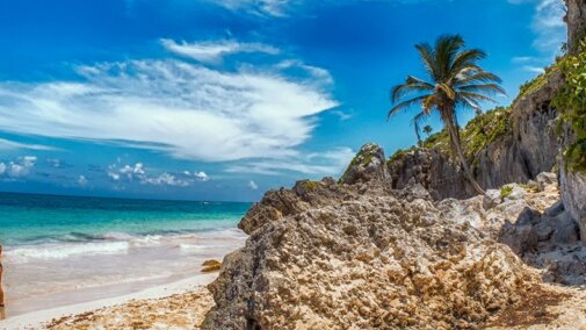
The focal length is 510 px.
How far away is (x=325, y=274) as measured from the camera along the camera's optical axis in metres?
6.59

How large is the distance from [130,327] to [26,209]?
69.4 m

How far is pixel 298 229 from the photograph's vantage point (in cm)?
694

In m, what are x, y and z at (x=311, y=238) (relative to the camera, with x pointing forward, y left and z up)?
(6.90, -0.30, -0.99)

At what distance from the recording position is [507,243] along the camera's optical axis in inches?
413

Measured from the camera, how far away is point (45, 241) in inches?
1151

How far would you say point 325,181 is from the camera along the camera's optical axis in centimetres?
1272

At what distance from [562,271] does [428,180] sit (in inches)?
1039

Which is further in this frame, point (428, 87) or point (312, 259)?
point (428, 87)

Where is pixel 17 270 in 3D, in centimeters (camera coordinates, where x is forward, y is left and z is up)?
(1787, 850, -332)

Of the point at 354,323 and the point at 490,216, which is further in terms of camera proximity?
the point at 490,216

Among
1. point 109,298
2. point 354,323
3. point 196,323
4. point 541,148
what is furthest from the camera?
point 541,148

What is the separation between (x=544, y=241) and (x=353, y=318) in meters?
6.29

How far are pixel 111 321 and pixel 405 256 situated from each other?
473cm

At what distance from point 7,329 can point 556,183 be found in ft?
49.0

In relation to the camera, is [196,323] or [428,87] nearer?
[196,323]

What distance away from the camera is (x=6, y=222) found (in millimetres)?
43483

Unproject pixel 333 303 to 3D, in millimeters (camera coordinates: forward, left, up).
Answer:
(6311, -541, -1705)

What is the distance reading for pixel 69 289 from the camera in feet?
45.8

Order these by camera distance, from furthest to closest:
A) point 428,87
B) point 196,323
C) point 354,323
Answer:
point 428,87 > point 196,323 > point 354,323

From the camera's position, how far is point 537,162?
2199 centimetres

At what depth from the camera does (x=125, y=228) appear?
42.1 metres

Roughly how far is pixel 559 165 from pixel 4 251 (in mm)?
21782
